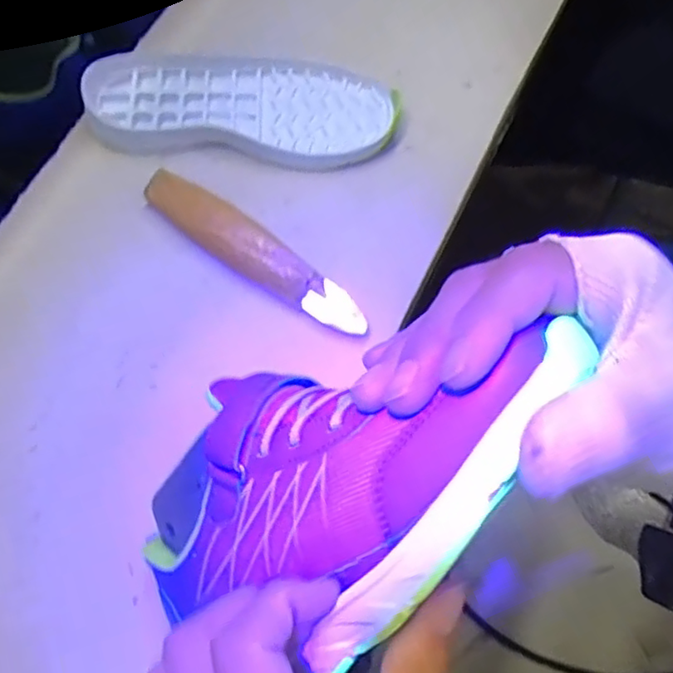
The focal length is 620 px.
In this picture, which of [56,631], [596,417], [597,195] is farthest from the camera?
[597,195]

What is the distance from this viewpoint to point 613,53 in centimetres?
67.4

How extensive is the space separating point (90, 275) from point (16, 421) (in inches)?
3.91

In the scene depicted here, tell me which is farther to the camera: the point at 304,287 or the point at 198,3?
the point at 198,3

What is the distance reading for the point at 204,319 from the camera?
1.255 ft

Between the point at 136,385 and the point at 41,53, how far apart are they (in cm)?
25.1

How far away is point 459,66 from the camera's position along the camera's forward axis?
0.454 meters

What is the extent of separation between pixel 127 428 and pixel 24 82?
0.266 m

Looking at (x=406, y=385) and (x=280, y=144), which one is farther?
(x=280, y=144)

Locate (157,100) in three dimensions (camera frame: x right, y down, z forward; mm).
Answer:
(-123, -161, 421)

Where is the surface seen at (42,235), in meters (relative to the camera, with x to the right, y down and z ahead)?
(-0.190, -0.065, 0.397)

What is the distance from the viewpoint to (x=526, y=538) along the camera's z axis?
1.437ft

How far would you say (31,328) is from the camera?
0.379 m

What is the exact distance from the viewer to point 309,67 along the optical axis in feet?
1.431

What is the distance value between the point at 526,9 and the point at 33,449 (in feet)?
1.520

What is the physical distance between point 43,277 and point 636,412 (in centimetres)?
34.9

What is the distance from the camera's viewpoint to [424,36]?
465 mm

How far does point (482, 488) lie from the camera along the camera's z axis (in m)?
0.182

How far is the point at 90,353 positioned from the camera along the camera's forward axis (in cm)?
37.5

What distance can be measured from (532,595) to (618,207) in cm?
100.3

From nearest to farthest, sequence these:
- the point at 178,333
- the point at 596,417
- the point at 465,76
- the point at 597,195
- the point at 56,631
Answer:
the point at 596,417, the point at 56,631, the point at 178,333, the point at 465,76, the point at 597,195

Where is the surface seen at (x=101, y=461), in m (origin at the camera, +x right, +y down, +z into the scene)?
(-0.135, 0.072, 0.354)

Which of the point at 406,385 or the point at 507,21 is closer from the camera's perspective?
the point at 406,385
